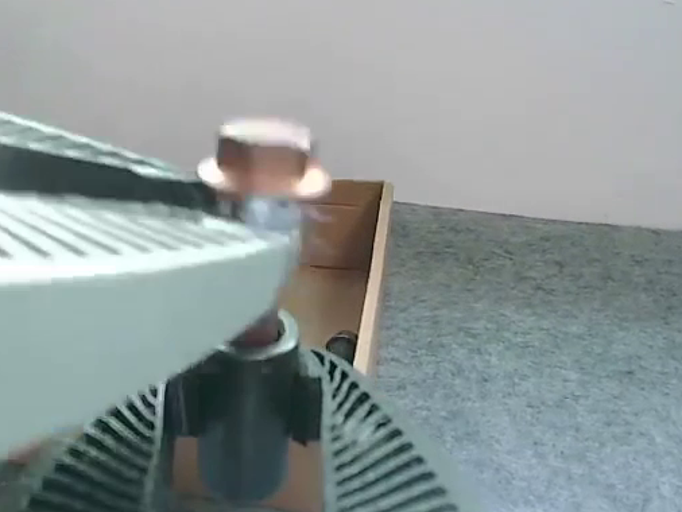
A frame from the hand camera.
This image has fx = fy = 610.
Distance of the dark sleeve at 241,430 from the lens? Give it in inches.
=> 4.4 inches
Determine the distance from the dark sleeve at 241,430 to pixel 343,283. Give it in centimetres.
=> 27.8 centimetres
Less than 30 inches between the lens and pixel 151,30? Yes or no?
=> yes
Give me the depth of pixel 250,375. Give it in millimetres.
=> 107 millimetres
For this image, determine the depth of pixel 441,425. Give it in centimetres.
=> 30.0 centimetres
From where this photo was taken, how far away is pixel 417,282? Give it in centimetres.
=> 39.8 centimetres
